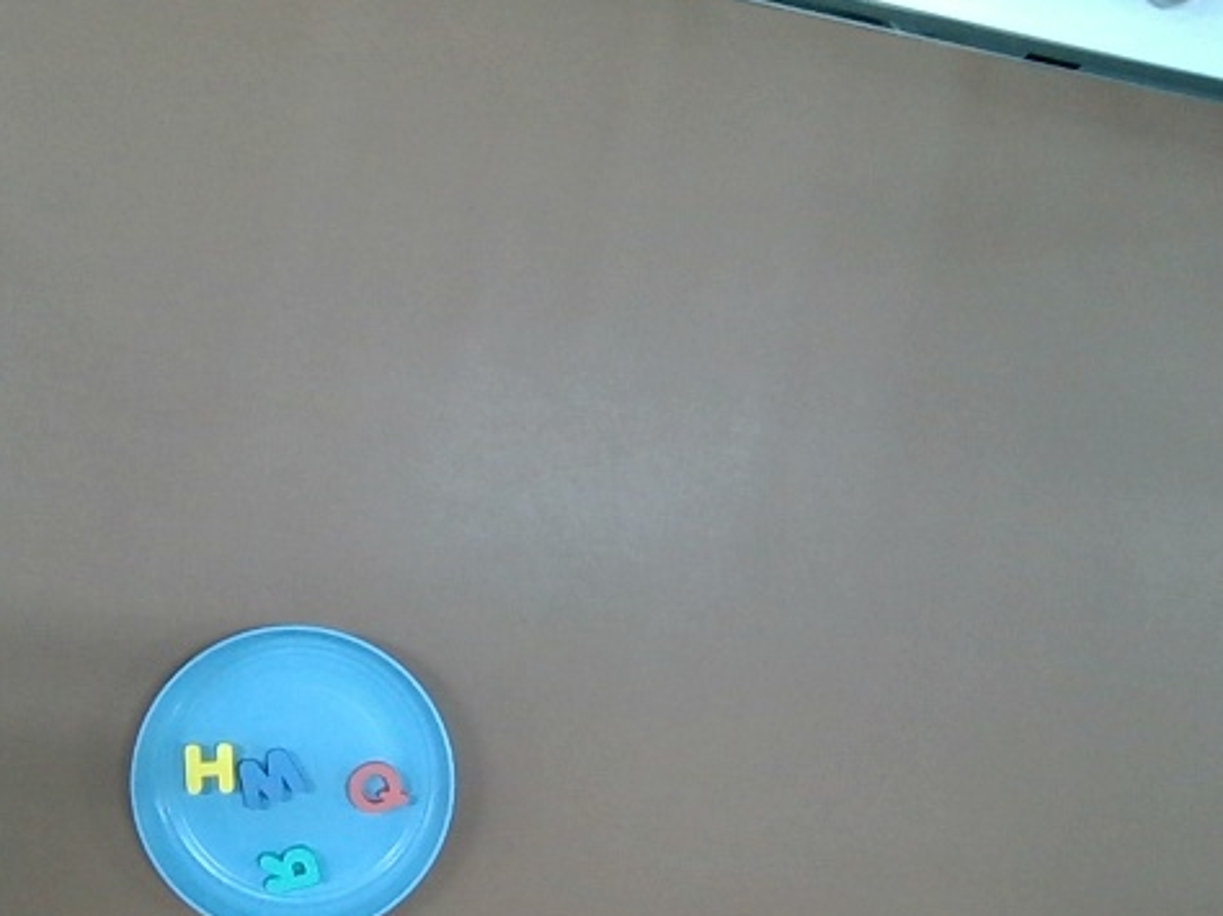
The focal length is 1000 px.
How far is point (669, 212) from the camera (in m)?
0.629
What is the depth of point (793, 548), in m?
0.648
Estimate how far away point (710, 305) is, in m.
0.635
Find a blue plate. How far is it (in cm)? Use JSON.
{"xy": [295, 754], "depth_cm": 63.0}
